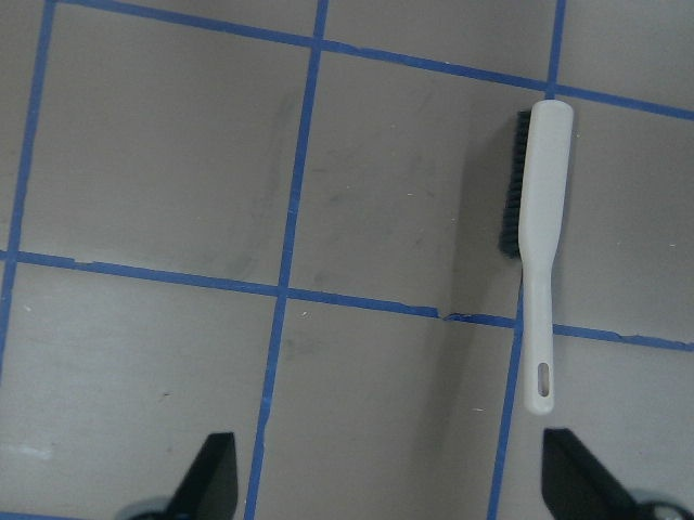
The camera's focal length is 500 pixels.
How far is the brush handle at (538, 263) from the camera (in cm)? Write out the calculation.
Real span ~ 29.2 cm
Endpoints: (529, 410), (550, 100)
Span in the image = sqrt((550 - 529)**2 + (410 - 100)**2) = 311 px
Depth = focal length * real span / span in the image = 500 * 29.2 / 311 = 46.9 cm
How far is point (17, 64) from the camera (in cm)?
47.3
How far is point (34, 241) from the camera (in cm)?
47.5
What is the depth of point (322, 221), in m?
0.490
